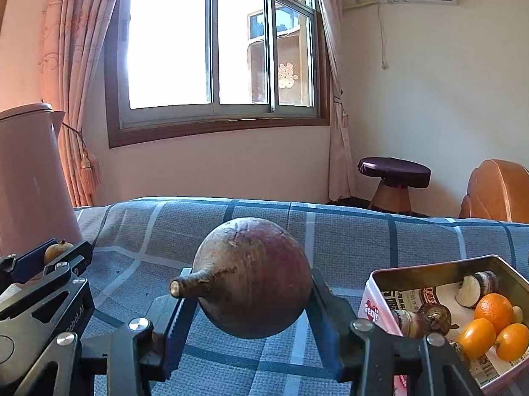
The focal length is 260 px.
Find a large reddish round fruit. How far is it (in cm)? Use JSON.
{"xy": [249, 277], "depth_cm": 8.5}
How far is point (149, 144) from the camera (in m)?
1.084
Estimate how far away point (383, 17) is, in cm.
168.7
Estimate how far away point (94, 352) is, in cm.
6.2
